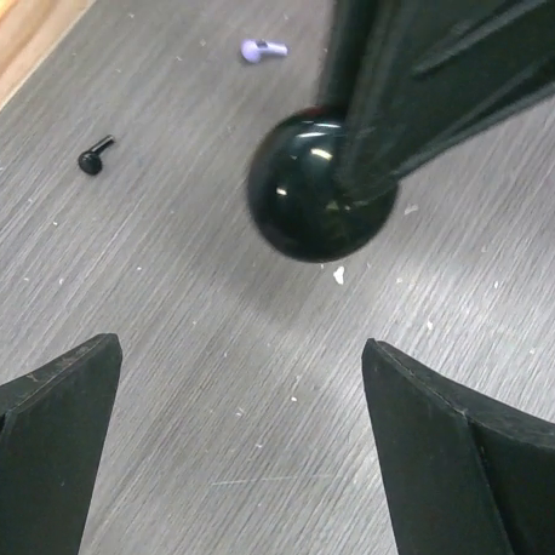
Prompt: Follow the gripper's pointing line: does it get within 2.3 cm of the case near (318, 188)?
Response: no

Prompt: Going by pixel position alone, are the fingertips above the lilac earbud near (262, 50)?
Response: No.

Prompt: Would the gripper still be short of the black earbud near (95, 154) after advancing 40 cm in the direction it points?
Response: no

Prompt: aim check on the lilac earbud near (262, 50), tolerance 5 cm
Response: yes

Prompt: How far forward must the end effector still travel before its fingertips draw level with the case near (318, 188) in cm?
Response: Still 3 cm.

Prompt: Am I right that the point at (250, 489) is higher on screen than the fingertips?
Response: No.

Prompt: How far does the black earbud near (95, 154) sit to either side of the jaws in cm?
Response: That's 10 cm left.

